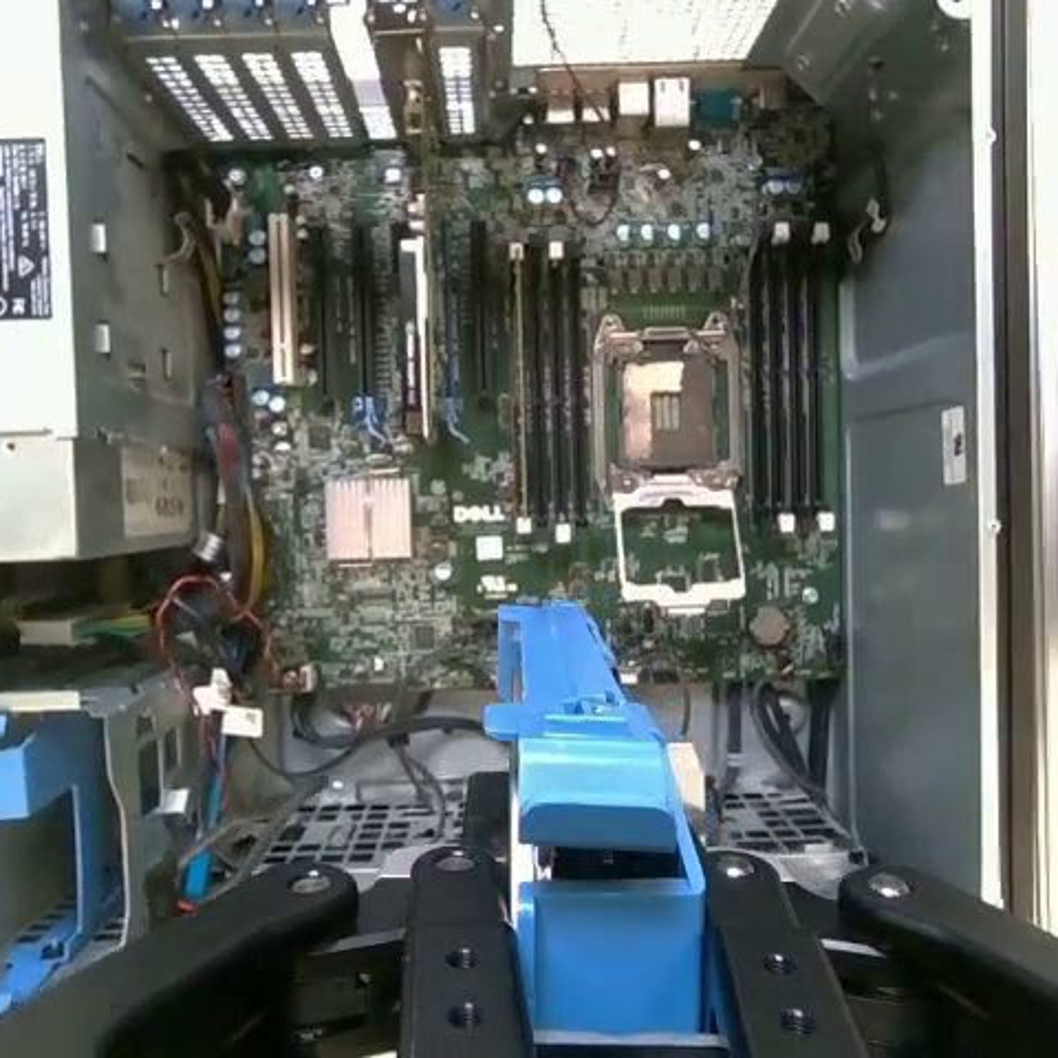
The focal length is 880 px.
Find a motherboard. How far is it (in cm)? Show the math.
Pixel: (534, 362)
Edge pixels: (244, 404), (833, 390)
Size in pixels = √((833 − 244)² + (404 − 390)²) = 589 px
Real size ≈ 30.9 cm
Depth = focal length × real size ÷ size in pixels = 880 × 30.9 ÷ 589 = 46.2 cm
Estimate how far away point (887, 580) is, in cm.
41.5
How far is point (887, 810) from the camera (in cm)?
42.0
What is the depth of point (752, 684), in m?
0.48
